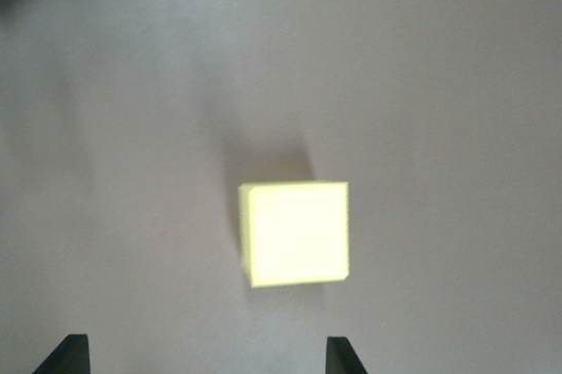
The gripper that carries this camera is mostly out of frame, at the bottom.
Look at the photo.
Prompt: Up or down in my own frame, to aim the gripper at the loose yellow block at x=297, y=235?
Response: Up

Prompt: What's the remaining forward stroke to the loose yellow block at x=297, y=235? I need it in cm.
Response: 8.8 cm

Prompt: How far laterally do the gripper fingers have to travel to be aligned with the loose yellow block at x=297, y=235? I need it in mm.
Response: Right: 50 mm

